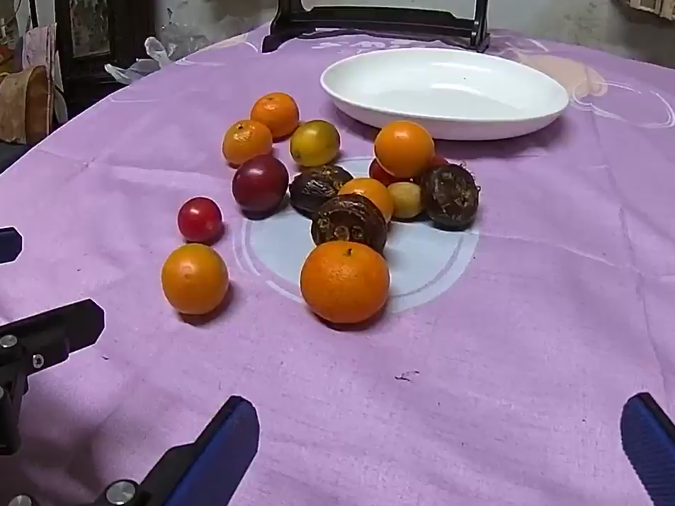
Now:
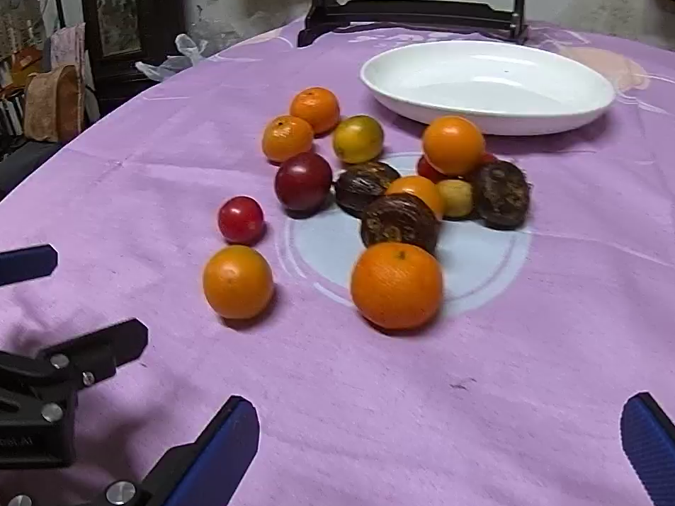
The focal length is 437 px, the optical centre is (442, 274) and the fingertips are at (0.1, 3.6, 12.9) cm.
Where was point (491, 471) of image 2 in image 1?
[434, 459]
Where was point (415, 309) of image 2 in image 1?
[362, 304]
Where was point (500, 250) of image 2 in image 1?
[447, 250]
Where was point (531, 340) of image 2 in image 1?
[475, 335]
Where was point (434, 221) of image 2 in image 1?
[382, 221]
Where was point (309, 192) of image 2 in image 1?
[266, 194]
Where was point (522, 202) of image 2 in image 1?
[470, 204]
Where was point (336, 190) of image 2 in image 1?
[291, 192]
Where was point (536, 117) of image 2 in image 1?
[490, 122]
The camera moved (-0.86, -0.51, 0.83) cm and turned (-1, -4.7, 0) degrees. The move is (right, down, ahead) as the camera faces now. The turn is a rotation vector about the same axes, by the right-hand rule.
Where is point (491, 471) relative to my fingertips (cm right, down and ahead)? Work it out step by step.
Same point in image 1: (434, 459)
Lens distortion: too large to triangulate
Depth ≈ 15.5 cm
Right of the camera ≈ 1.9 cm
Down from the camera ≈ 7.6 cm
Offset = (right, down, depth) - fingertips = (1.9, 7.6, 15.5) - (0.1, 3.6, 12.9) = (1.8, 4.0, 2.6) cm
Would the fingertips close on that exact spot? no
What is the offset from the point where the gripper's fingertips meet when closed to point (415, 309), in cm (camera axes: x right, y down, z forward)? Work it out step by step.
Same point in image 1: (362, 304)
Lens distortion: too large to triangulate
Depth ≈ 19.5 cm
Right of the camera = (x - centre x) × depth / focal length = (415 - 442) × 19.5 / 437 = -1.2 cm
Down from the camera = (y - centre y) × depth / focal length = (309 - 274) × 19.5 / 437 = 1.6 cm
Offset = (right, down, depth) - fingertips = (-1.2, 1.6, 19.5) - (0.1, 3.6, 12.9) = (-1.3, -2.0, 6.6) cm
Would the fingertips close on that exact spot? no
